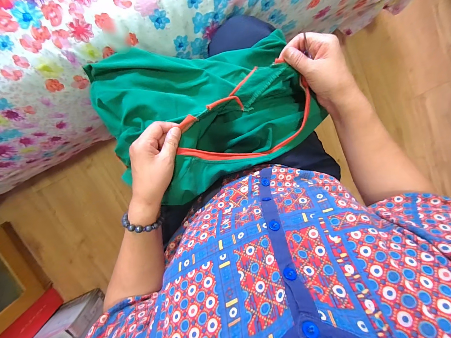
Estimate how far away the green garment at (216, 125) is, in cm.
34.0
